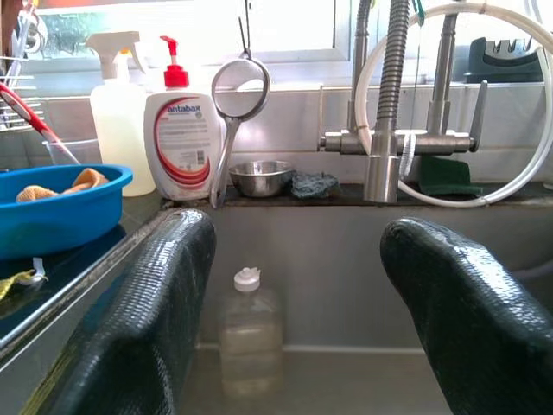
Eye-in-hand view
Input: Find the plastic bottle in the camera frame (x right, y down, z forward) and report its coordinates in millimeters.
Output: (-115, -98, 404)
